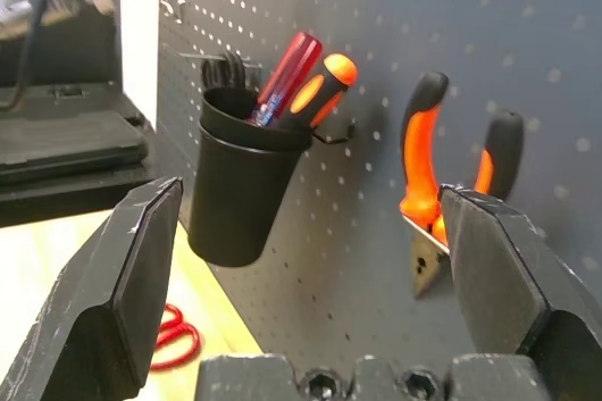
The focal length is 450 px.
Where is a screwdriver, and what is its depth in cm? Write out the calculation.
Position in the image: (325, 89)
Edges: (292, 129), (349, 59)
Apparent size = sqrt((349 - 292)^2 + (129 - 59)^2) = 90 px
Real size: about 5.7 cm
Distance from the camera = focal length * real size / apparent size = 450 * 5.7 / 90 = 28.5 cm
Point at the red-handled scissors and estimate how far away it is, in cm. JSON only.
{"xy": [174, 330], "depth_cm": 51.7}
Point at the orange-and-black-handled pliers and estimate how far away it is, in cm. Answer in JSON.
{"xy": [498, 168], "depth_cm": 18.8}
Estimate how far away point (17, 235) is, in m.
0.626
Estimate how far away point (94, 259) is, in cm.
8.7
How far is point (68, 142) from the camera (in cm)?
100.0
